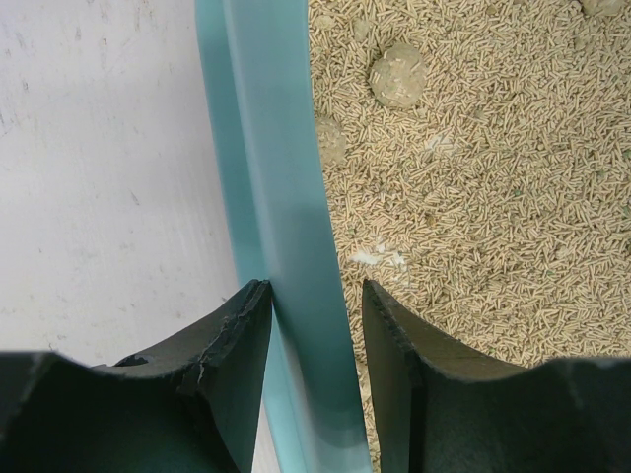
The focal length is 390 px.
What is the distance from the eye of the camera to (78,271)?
0.870 feet

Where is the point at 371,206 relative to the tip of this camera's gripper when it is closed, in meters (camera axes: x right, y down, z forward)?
(0.035, -0.039, 0.094)

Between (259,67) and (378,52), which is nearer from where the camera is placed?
(259,67)

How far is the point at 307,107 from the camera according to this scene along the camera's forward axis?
0.311ft

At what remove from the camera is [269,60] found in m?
0.092

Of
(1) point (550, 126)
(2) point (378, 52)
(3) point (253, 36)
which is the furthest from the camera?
(1) point (550, 126)

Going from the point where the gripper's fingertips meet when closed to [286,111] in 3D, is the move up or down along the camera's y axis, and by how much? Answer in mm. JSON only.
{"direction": "up", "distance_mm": 50}

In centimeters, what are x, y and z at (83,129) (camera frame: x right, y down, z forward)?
(-15.0, -7.1, 24.6)

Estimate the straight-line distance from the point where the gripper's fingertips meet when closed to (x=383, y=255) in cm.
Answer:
11.5

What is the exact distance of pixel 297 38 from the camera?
0.090 metres

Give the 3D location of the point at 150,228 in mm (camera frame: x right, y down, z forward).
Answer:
(-112, -8, 260)

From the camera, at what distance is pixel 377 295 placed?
123mm

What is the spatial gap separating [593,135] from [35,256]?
0.376m

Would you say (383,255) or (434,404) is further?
(383,255)

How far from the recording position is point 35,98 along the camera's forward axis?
242mm

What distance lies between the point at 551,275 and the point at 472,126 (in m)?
0.107

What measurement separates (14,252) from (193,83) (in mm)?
170

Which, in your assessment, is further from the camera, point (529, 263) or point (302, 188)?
point (529, 263)

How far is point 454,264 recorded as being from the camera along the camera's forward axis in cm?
25.4

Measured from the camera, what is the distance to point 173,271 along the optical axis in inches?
10.46

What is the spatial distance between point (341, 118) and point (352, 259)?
0.289 feet

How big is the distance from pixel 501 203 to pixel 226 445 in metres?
0.220

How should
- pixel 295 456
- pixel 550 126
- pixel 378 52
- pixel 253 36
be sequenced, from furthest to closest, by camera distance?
1. pixel 550 126
2. pixel 378 52
3. pixel 295 456
4. pixel 253 36

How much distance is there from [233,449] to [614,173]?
27.4 cm

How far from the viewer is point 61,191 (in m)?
0.254

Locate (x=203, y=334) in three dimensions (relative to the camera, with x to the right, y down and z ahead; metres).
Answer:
(-0.026, 0.022, 0.090)

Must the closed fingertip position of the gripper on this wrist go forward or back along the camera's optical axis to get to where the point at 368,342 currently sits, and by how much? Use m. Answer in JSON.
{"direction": "back", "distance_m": 0.020}
